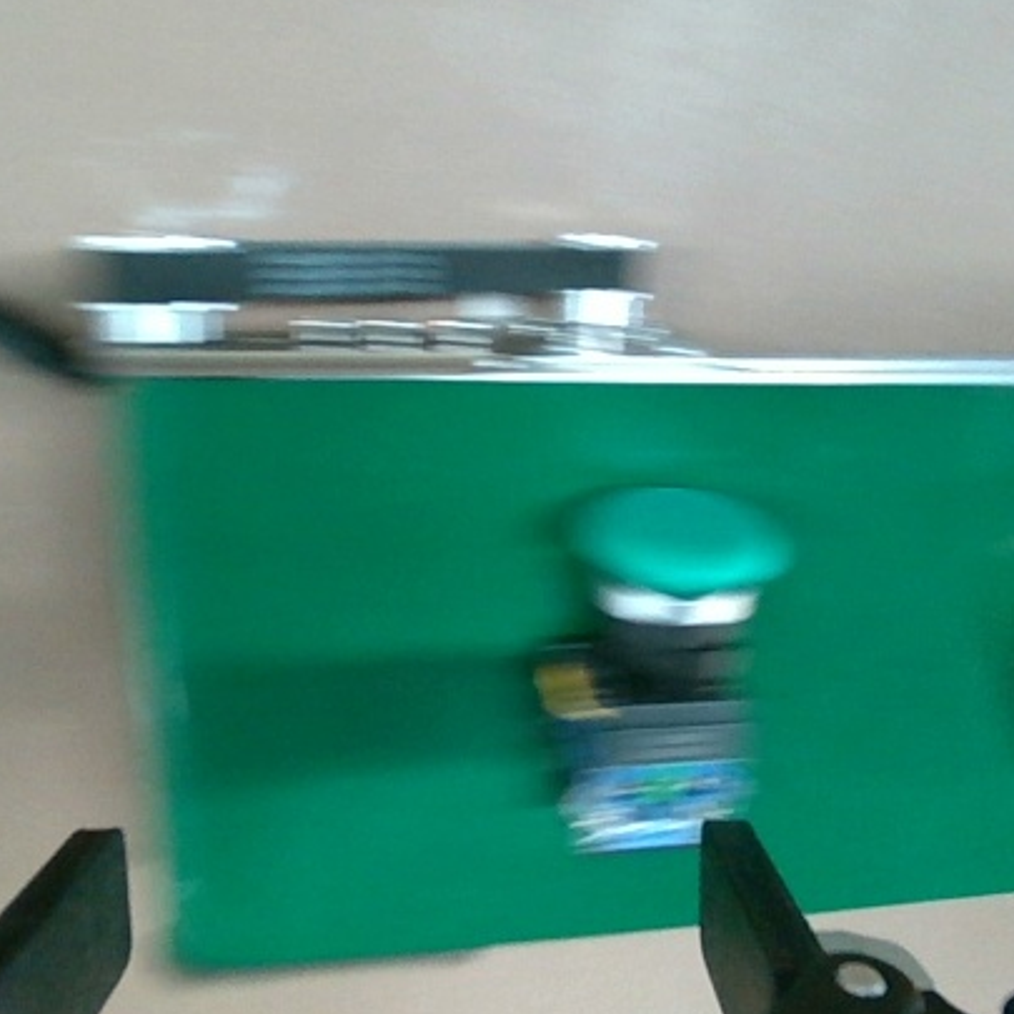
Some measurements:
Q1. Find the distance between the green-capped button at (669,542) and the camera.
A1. Estimated at 21.3 cm.

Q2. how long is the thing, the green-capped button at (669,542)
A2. 5.1 cm, roughly.

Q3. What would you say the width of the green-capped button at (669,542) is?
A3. roughly 2.4 cm

